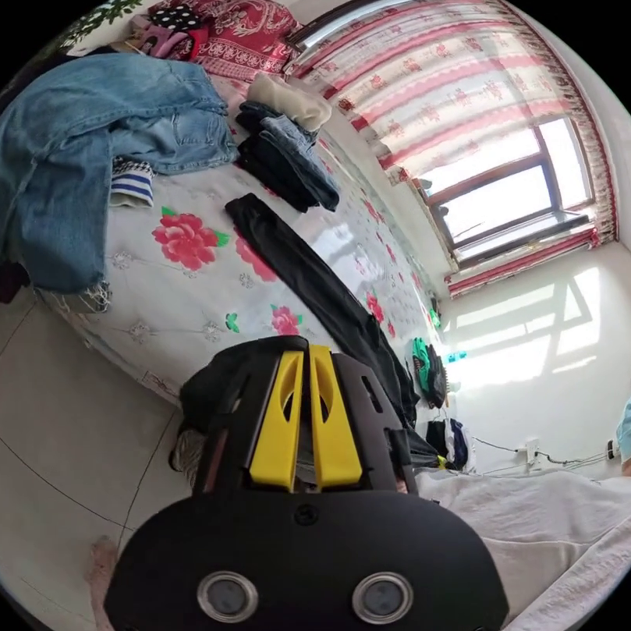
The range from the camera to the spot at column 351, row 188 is 141.0 centimeters.
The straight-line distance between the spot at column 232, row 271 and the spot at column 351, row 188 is 133.9 centimeters.
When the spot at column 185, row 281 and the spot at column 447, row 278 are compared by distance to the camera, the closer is the spot at column 185, row 281.
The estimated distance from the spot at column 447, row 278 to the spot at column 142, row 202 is 255.2 centimeters.
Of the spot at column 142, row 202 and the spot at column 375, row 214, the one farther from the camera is the spot at column 375, row 214.
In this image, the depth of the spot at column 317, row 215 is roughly 82.5 centimeters.
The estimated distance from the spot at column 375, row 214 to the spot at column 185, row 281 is 164.6 centimeters.
